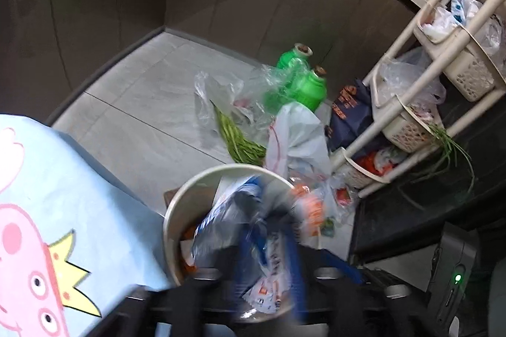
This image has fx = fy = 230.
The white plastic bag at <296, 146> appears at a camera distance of 29.9 inches.
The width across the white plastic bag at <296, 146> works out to 7.4 inches.
